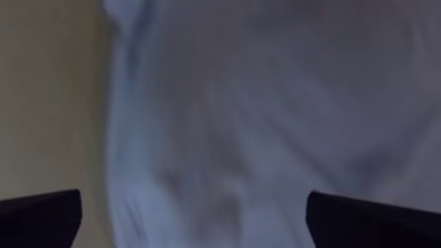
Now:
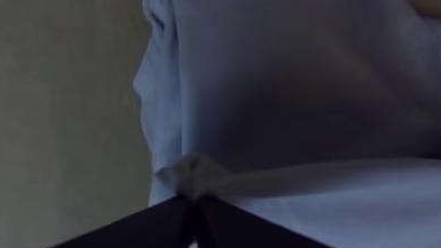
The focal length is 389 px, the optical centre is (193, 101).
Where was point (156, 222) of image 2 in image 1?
on the gripper
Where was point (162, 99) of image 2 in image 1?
out of view
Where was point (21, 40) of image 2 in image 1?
out of view
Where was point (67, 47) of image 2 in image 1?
out of view
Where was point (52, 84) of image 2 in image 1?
out of view
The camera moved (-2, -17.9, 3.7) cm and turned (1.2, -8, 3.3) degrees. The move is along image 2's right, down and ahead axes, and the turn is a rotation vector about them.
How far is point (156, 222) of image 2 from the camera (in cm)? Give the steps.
Same point in image 1: it moves with the camera, so can't triangulate
Estimated depth ~ 7.7 cm
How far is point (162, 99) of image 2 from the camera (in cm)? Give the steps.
Same point in image 1: out of view, so can't triangulate
Estimated depth ~ 20.5 cm
